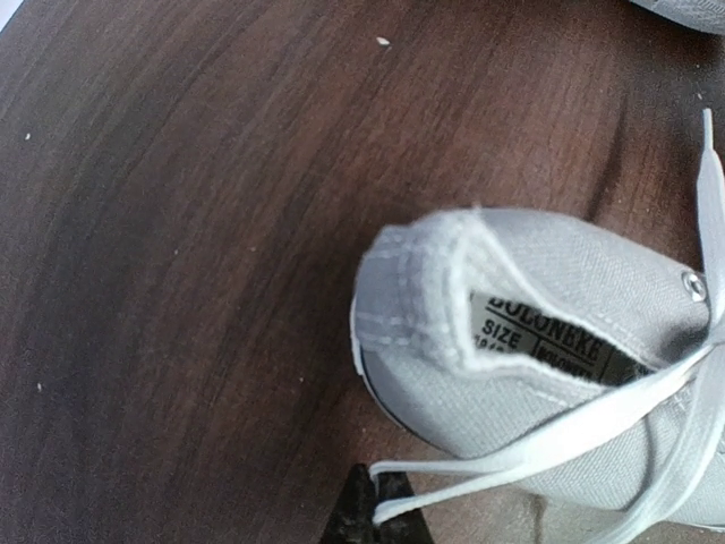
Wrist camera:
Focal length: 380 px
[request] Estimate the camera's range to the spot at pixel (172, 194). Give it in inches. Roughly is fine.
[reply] Around 5 in.
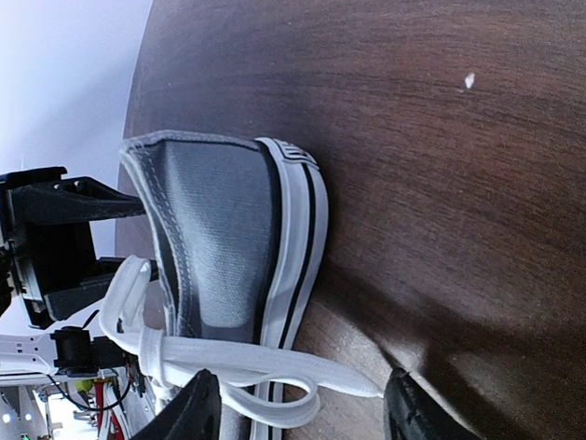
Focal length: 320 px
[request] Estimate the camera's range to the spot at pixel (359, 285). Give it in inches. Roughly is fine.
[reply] Around 5 in.
